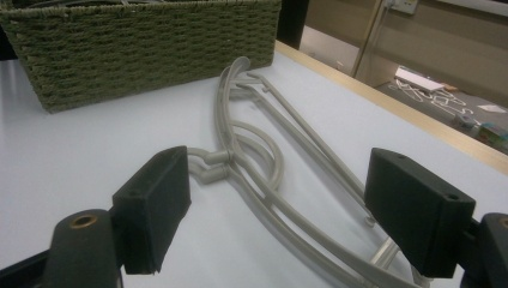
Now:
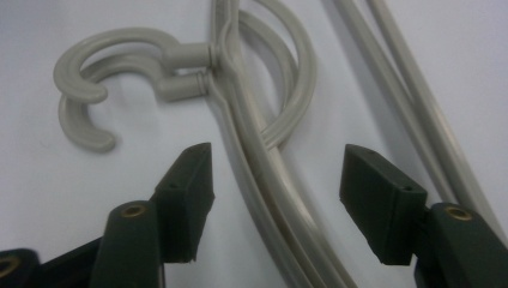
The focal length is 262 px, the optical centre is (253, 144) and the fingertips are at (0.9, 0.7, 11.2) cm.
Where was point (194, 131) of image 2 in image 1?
[224, 197]
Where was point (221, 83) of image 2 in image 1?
[235, 168]
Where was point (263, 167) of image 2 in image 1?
[272, 200]
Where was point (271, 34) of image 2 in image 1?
[255, 143]
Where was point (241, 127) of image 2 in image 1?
[252, 189]
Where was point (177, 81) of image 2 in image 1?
[212, 171]
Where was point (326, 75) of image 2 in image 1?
[289, 163]
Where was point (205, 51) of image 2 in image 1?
[226, 153]
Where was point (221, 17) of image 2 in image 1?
[227, 138]
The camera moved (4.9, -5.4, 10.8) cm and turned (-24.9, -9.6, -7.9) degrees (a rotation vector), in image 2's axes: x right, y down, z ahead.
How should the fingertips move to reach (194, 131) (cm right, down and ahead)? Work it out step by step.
Match in image 1: (224, 197)
Lens distortion: small
Without the rotation = (224, 197) rotated by (24.9, 9.6, 7.9) degrees = (270, 80)
Parallax in x = 270 - 194 = 76 px
Pixels from centre = 270 - 253 = 17 px
Depth = (focal length · move right - pixels from centre · move ahead) / parallax = (262 · 4.9 - 17 · 10.8) / 76 = (1283.8 - 183.6) / 76 = 1100.2 / 76 = 14.5 cm
Right of the camera = (x - centre x) · depth / focal length = (194 - 253) · 14.5 / 262 = -3.3 cm
Down from the camera = (y - centre y) · depth / focal length = (131 - 144) · 14.5 / 262 = -0.7 cm
Offset = (right, down, depth) - fingertips = (-3.3, -0.7, 14.5) - (0.9, 0.7, 11.2) = (-4.2, -1.4, 3.3) cm
Would the fingertips close on that exact spot? no
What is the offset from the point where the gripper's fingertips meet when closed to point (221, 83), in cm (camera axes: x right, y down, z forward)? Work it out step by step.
Match in image 1: (235, 168)
Lens distortion: small
Without the rotation = (235, 168) rotated by (24.9, 9.6, 7.9) degrees = (285, 51)
Parallax in x = 285 - 221 = 64 px
Pixels from centre = 285 - 253 = 32 px
Depth = (focal length · move right - pixels from centre · move ahead) / parallax = (262 · 4.9 - 32 · 10.8) / 64 = (1283.8 - 345.6) / 64 = 938.2 / 64 = 14.7 cm
Right of the camera = (x - centre x) · depth / focal length = (221 - 253) · 14.7 / 262 = -1.8 cm
Down from the camera = (y - centre y) · depth / focal length = (83 - 144) · 14.7 / 262 = -3.4 cm
Offset = (right, down, depth) - fingertips = (-1.8, -3.4, 14.7) - (0.9, 0.7, 11.2) = (-2.7, -4.1, 3.5) cm
Would the fingertips close on that exact spot? no
